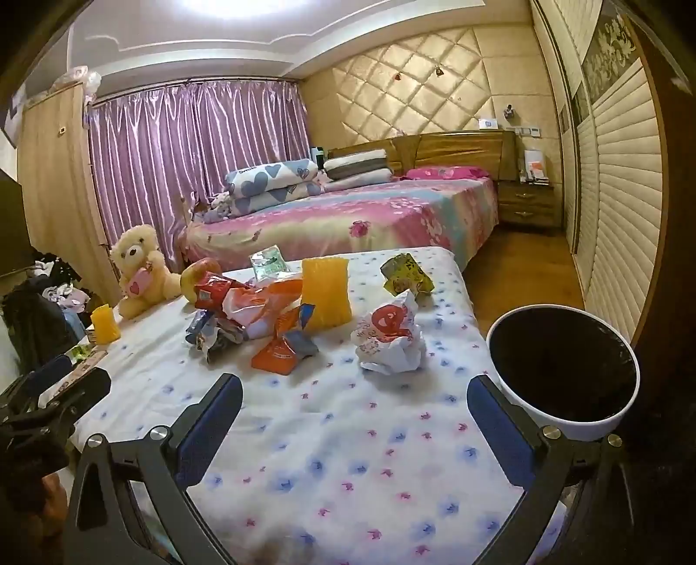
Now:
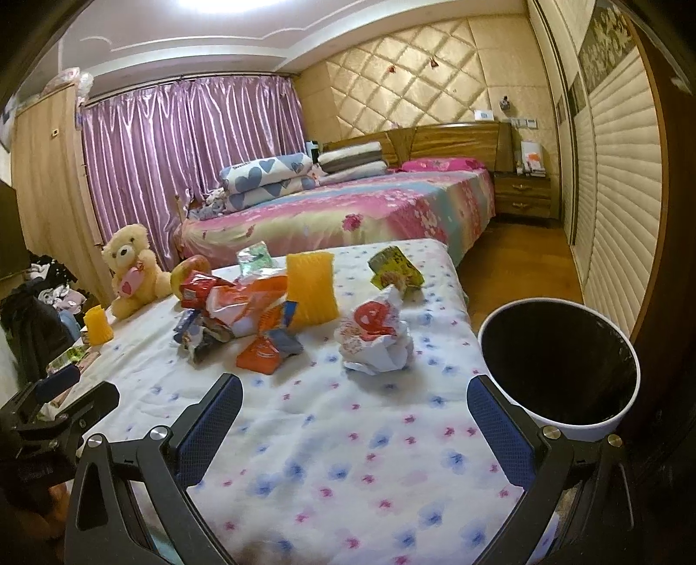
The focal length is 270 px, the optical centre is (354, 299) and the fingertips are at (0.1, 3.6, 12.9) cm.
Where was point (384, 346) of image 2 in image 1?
[401, 348]
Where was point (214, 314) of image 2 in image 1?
[231, 316]
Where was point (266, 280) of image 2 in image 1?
[282, 284]
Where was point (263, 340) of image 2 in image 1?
[280, 341]
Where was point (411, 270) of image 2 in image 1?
[422, 277]
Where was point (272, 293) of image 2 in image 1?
[287, 296]
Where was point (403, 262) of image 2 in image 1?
[414, 269]
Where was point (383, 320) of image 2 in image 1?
[400, 322]
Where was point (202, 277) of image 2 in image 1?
[217, 278]
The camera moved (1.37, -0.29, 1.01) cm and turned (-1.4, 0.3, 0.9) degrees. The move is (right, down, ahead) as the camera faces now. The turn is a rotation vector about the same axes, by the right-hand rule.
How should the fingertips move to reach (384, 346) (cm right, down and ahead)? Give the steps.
Match in image 1: (401, 348)
Lens distortion: small
Corrected for the turn = (401, 348) rotated by (1.4, -0.3, -0.9) degrees = (400, 340)
Shift in x = 400 - 384 = 16 px
Pixels from centre = 400 - 354 = 46 px
Depth = (focal length * move right - pixels from centre * move ahead) / shift = (270 * 1.37 - 46 * 1.01) / 16 = (369.9 - 46.46) / 16 = 323.44 / 16 = 20.2 cm
Right of the camera = (x - centre x) * depth / focal length = (384 - 354) * 20.2 / 270 = 2.2 cm
Down from the camera = (y - centre y) * depth / focal length = (346 - 299) * 20.2 / 270 = 3.5 cm
From the fingertips = (right, down, depth) - fingertips = (2.2, 3.5, 20.2) - (0.1, 3.6, 12.9) = (2.1, -0.1, 7.3) cm
Would the fingertips close on that exact spot? no
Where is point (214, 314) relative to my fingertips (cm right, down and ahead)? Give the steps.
Match in image 1: (231, 316)
Lens distortion: too large to triangulate
Estimated depth: about 25.0 cm
Right of the camera: about -14.4 cm
Down from the camera: about 1.6 cm
From the fingertips = (right, down, depth) - fingertips = (-14.4, 1.6, 25.0) - (0.1, 3.6, 12.9) = (-14.5, -2.0, 12.1) cm
Would the fingertips close on that exact spot? no
